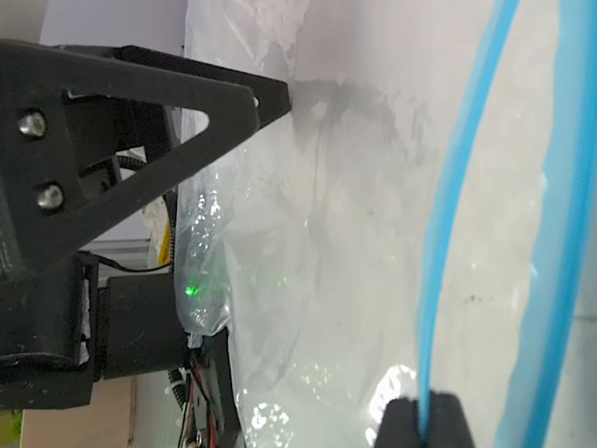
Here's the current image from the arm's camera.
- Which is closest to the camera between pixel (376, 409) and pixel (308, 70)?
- pixel (376, 409)
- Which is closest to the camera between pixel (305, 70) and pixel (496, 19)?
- pixel (496, 19)
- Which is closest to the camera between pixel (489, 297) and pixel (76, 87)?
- pixel (489, 297)
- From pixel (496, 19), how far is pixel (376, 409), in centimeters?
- approximately 12.4 cm
